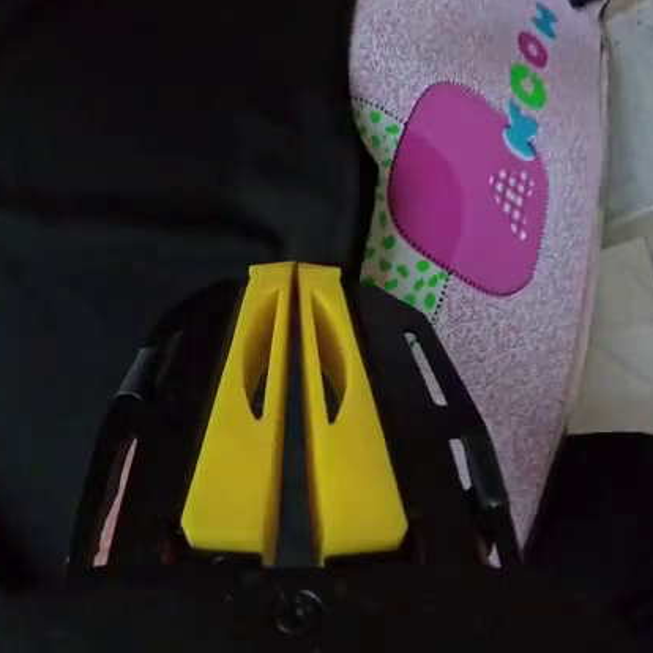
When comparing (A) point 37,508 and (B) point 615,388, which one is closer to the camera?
(A) point 37,508

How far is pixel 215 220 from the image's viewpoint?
0.804 ft

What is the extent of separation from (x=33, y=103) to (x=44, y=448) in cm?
20.7

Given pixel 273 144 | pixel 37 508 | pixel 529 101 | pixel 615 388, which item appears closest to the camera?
pixel 37 508

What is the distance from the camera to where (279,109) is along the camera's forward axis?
0.873 ft

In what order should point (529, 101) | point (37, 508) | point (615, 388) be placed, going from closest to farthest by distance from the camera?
point (37, 508) < point (529, 101) < point (615, 388)

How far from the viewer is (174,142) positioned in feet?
0.80

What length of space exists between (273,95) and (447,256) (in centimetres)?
16.1

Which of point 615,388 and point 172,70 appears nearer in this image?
point 172,70

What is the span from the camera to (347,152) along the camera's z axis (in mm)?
266

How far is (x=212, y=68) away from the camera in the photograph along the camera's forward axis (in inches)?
10.10

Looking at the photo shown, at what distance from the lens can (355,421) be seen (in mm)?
83

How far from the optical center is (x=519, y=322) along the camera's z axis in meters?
0.31

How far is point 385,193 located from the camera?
0.29 meters

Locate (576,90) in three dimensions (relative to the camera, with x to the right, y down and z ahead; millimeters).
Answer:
(274, -246, 391)

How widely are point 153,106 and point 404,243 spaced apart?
185 millimetres

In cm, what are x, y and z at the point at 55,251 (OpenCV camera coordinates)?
(-15.2, -3.9, 21.9)

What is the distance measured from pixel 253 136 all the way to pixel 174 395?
22.0 cm

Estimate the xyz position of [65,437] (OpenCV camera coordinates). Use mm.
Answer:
(-142, 64, 216)

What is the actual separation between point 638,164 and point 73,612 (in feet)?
3.17

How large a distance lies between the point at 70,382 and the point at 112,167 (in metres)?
0.12

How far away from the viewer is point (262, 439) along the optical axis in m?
0.08

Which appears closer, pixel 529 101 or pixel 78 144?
pixel 78 144
